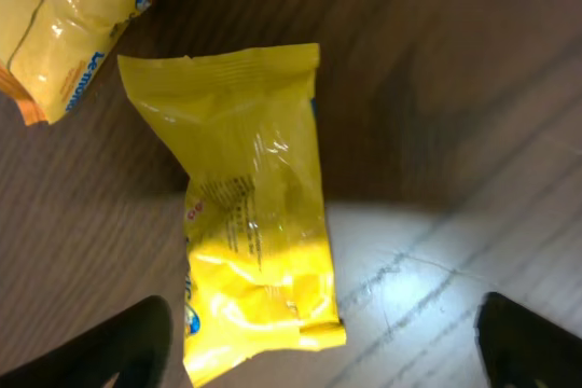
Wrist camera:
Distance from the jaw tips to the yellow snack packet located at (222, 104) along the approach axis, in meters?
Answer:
0.044 m from the fingertips.
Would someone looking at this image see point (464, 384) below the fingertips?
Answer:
Yes.
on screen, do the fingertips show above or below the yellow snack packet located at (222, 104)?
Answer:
The fingertips appear below the yellow snack packet located at (222, 104) in the image.
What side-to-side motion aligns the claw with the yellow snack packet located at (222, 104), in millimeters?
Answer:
From here, 32 mm left.
